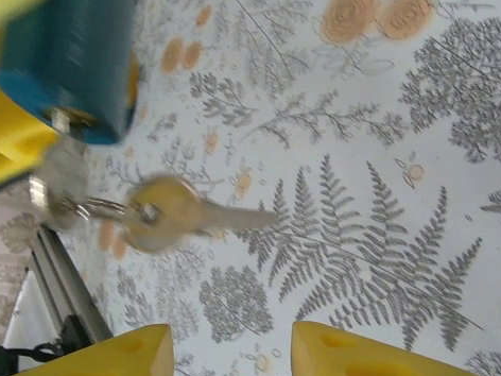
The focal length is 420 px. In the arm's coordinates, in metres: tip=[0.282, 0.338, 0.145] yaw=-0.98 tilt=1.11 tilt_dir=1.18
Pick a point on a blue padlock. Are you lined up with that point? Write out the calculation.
Blue padlock: pixel (75, 32)
Spot straight below the gripper: (464, 346)
Error right in the image ~ 0.018 m (measured in the arm's xy plane; from this camera angle, the point appears left of the landing spot)
Error up in the image ~ 0.048 m
Image right, in the arm's axes = (cos(yaw), sin(yaw)) = (cos(-0.98), sin(-0.98)) = (0.557, -0.830)
Image up, in the arm's axes = (-sin(yaw), cos(yaw)) = (0.830, 0.557)
Move = error right * image right + error up * image up = 0.018 * (0.557, -0.830) + 0.048 * (0.830, 0.557) = (0.050, 0.012) m
New position = tip + move = (0.282, 0.338) + (0.050, 0.012) = (0.332, 0.350) m
Distance to move = sqrt(0.050**2 + 0.012**2) = 0.051 m
Lined up (within 0.02 m)? 0.051 >= 0.02, so no
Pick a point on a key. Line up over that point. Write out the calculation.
Key: pixel (54, 177)
Spot straight below the gripper: (464, 346)
Error right in the image ~ -0.006 m
Error up in the image ~ 0.032 m
Image right, in the arm's axes = (cos(yaw), sin(yaw)) = (cos(-0.98), sin(-0.98)) = (0.557, -0.830)
Image up, in the arm's axes = (-sin(yaw), cos(yaw)) = (0.830, 0.557)
Move = error right * image right + error up * image up = -0.006 * (0.557, -0.830) + 0.032 * (0.830, 0.557) = (0.023, 0.023) m
New position = tip + move = (0.282, 0.338) + (0.023, 0.023) = (0.305, 0.361) m
Distance to move = sqrt(0.023**2 + 0.023**2) = 0.033 m
Lined up to begin with (within 0.02 m)? 0.033 >= 0.02, so no
